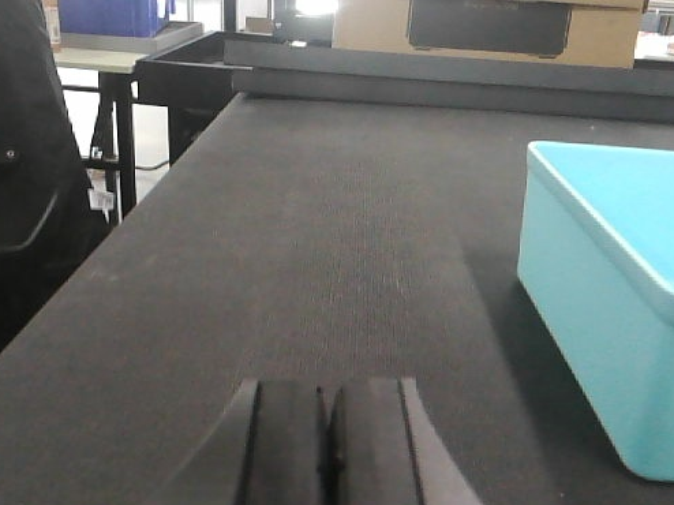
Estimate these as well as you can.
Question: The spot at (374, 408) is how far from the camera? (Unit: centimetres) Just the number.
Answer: 9.9

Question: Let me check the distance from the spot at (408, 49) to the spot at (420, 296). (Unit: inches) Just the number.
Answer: 25.7

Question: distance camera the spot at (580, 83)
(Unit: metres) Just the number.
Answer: 1.038

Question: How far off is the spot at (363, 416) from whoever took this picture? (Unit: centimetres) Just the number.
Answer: 9.7

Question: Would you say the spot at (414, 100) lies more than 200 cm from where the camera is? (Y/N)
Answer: N.

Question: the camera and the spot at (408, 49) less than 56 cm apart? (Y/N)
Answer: N.

